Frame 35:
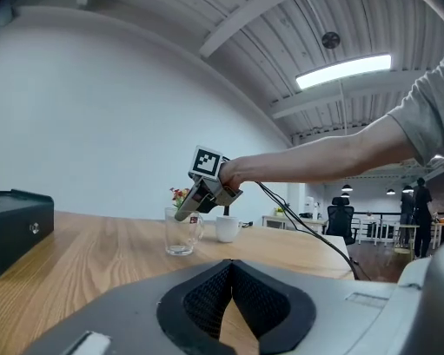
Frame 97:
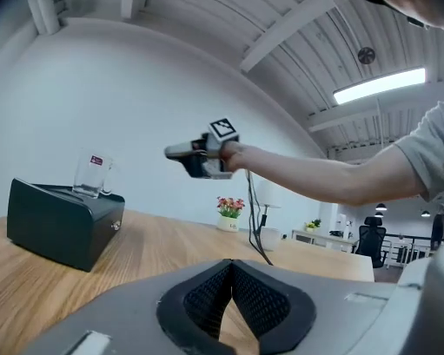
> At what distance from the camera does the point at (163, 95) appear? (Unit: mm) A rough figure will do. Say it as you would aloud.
one thousand one hundred seventy-nine millimetres
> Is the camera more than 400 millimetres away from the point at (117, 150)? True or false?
true
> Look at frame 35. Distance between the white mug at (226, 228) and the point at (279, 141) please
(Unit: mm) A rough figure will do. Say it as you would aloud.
two thousand nine hundred five millimetres
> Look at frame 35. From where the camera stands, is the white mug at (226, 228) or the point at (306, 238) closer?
the white mug at (226, 228)
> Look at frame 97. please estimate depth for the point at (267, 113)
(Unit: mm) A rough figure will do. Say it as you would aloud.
one thousand eight hundred forty-three millimetres
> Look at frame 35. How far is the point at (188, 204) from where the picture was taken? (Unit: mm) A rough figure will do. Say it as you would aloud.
three hundred three millimetres
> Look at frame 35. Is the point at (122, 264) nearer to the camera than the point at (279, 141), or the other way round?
the point at (122, 264)
